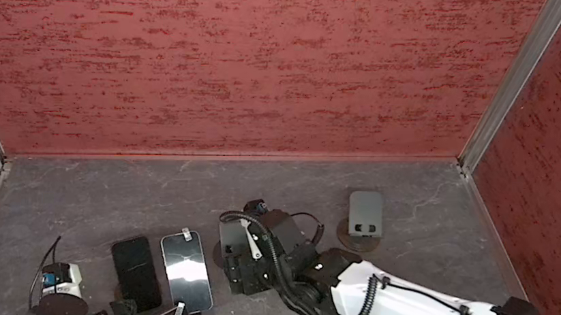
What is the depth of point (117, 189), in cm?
118.2
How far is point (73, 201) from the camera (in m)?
1.154
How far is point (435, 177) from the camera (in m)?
1.207
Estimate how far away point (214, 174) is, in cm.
120.8
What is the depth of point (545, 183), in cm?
99.1
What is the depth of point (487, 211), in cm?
120.2
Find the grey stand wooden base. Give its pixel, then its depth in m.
(365, 206), 1.038 m
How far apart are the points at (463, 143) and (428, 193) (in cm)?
18.1
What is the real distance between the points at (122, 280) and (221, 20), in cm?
54.1
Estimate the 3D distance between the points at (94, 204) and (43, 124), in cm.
24.4
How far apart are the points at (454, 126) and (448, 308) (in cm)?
81.3
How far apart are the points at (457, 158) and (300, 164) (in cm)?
41.1
